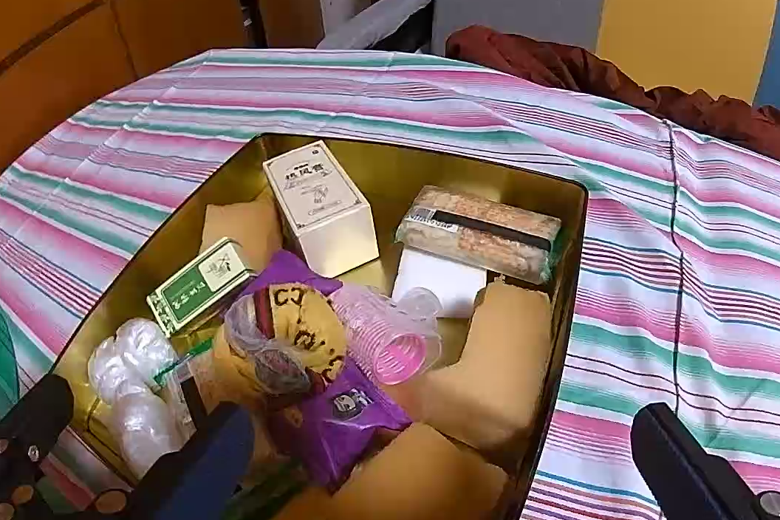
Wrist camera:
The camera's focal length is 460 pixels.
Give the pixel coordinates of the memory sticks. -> I'd need a view that shows the memory sticks, and this one doesn't.
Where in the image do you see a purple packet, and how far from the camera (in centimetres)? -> <347, 419>, 21 centimetres
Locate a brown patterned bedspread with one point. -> I can't see the brown patterned bedspread here.
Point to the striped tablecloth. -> <776, 315>
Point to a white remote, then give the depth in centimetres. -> This image doesn't seem to have a white remote in it.
